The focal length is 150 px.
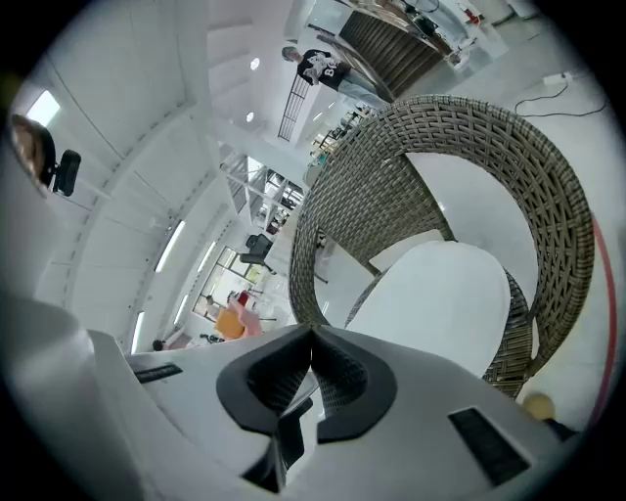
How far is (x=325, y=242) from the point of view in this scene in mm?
2050

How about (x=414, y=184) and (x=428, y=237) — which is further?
(x=428, y=237)

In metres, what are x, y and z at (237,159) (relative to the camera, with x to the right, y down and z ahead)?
(-1.132, -1.353, 1.841)

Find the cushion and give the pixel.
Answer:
(441, 294)

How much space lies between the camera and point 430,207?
22.0 centimetres

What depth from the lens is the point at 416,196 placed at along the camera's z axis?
0.224m

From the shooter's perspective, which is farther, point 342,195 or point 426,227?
point 342,195

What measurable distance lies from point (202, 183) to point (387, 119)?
377.2 cm

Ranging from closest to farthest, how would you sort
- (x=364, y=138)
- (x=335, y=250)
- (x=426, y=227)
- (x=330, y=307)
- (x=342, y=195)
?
(x=364, y=138) → (x=426, y=227) → (x=342, y=195) → (x=330, y=307) → (x=335, y=250)

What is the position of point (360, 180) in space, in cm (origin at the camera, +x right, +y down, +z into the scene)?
(9.3, -13.9, 27.2)

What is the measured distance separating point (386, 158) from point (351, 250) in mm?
232

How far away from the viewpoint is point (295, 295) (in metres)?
0.392

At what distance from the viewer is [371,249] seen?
361 millimetres

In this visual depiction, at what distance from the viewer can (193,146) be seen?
1783 millimetres

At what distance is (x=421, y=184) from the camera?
20.7 cm

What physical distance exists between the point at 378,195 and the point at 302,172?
185.6 cm

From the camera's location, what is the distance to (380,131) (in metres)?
0.181

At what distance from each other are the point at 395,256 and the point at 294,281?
0.914ft
